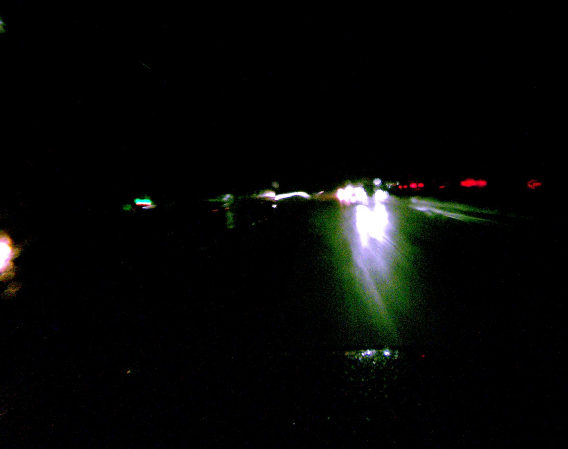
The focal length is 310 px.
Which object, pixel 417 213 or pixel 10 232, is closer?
pixel 10 232

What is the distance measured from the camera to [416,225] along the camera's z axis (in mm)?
12579

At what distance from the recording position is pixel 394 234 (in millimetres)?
10431

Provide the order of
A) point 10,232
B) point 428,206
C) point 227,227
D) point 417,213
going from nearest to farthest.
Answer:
point 10,232 < point 227,227 < point 417,213 < point 428,206

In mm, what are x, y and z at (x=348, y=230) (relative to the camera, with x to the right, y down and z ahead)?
(2678, 246, 11843)

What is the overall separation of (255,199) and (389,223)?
613 cm

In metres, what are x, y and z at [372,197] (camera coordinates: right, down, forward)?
(10.26, -2.99, 32.86)

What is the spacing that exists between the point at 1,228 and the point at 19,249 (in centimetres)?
29

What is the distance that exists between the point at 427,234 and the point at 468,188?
11837mm

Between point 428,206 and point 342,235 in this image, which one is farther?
point 428,206

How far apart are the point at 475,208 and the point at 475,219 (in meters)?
0.56

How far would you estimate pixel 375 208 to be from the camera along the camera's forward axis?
2347 cm

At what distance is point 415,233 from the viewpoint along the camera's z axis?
410 inches

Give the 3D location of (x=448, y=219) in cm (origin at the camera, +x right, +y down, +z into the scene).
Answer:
(810, -20, 1386)

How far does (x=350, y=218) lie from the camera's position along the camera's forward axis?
54.2 ft

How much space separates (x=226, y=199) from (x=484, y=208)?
10.8m

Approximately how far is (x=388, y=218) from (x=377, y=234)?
18.0 feet

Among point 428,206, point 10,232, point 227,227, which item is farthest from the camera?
point 428,206

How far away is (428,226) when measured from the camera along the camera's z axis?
471 inches

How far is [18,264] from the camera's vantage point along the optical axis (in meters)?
3.67

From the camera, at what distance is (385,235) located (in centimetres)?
1015

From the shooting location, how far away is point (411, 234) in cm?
1026
